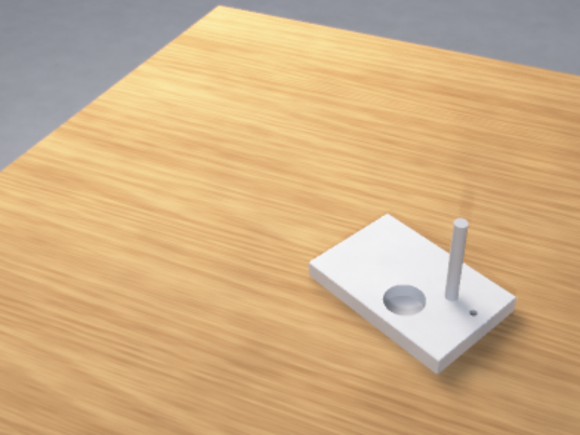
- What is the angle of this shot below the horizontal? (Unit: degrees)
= 40
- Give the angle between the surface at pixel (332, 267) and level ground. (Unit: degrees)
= 1
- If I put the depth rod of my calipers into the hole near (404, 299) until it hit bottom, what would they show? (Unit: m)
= 0.01
